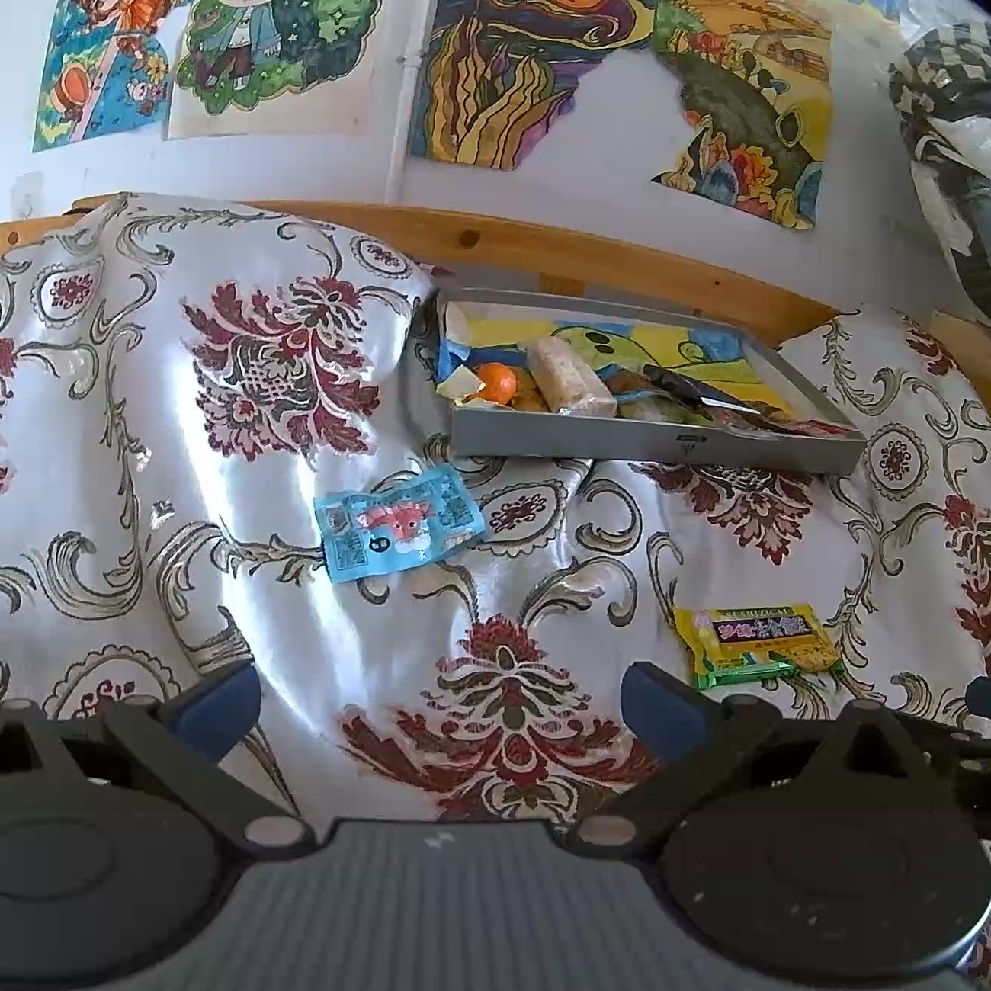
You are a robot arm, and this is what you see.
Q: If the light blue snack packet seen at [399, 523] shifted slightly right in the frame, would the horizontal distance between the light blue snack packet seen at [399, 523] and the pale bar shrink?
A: Yes
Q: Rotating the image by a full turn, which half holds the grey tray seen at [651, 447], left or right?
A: Right
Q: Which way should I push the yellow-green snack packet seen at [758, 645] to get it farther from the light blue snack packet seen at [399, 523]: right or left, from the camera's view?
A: Right
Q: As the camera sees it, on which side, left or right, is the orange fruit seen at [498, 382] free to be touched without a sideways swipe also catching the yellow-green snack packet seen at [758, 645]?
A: Left
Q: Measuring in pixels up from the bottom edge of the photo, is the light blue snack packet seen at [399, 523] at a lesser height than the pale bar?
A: Yes
